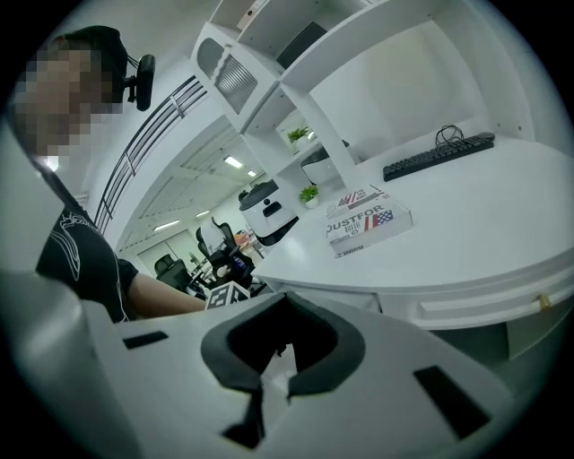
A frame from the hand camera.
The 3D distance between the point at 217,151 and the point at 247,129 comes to 277.6 cm.
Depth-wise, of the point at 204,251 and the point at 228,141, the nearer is the point at 204,251.
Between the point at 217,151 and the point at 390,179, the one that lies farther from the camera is the point at 217,151.
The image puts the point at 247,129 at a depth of 51.8 cm.
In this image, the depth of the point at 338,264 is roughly 24.7 cm.
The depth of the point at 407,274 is 14.0 cm.
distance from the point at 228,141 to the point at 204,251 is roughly 238.6 cm
